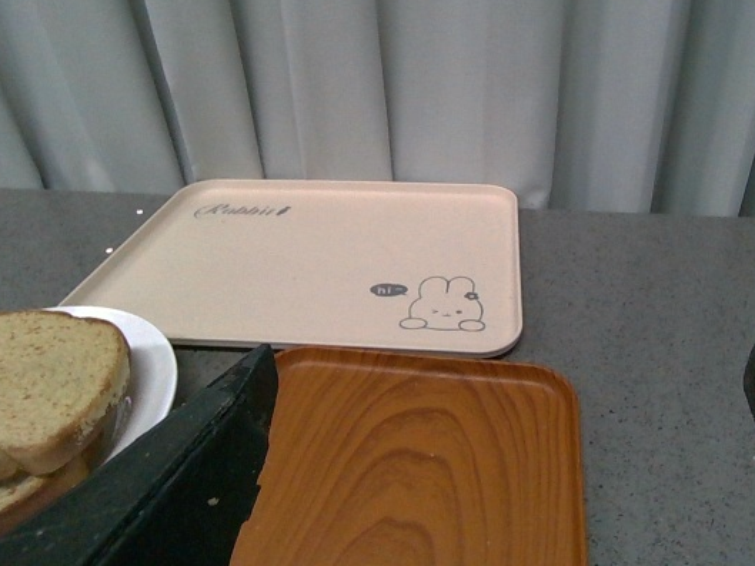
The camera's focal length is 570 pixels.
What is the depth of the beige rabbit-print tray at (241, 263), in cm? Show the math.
Physical span ≈ 38.1 cm
Edge pixels: (110, 256), (518, 272)
Span in pixels = √((518 - 110)² + (272 - 256)²) = 408 px
Distance from the camera = focal length · physical span / span in pixels = 570 · 38.1 / 408 = 53.2 cm
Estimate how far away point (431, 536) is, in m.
0.306
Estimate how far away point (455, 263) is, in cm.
53.0
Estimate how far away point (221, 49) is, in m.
0.560
